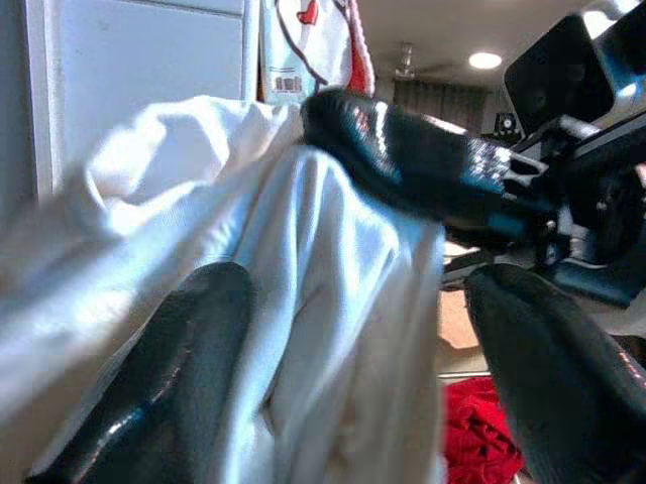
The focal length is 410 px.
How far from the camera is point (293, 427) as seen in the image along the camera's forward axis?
9.3 centimetres

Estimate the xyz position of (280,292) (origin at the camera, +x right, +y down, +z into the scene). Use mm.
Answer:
(-11, 12, 97)

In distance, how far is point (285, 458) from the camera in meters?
0.09

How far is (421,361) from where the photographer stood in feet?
0.33

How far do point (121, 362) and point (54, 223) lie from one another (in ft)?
0.16

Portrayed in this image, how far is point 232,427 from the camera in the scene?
0.09m

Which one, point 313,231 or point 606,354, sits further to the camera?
point 313,231

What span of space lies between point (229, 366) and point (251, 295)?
1.9 centimetres

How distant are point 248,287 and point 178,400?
39 millimetres

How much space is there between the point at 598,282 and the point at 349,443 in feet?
0.27

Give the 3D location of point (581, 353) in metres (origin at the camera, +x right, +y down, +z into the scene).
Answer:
(0.040, 0.018, 0.065)

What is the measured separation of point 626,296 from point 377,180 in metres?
0.08

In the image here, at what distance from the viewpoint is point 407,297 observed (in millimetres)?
104

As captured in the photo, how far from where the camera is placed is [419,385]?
3.87 inches

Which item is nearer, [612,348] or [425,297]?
[612,348]

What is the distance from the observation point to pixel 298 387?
95mm

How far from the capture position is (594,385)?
2.42 inches

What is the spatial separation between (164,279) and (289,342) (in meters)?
0.03

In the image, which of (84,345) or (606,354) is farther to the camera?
(84,345)

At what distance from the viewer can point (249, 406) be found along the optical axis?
0.294 ft

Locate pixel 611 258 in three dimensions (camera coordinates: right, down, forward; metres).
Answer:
(0.081, 0.005, 0.116)
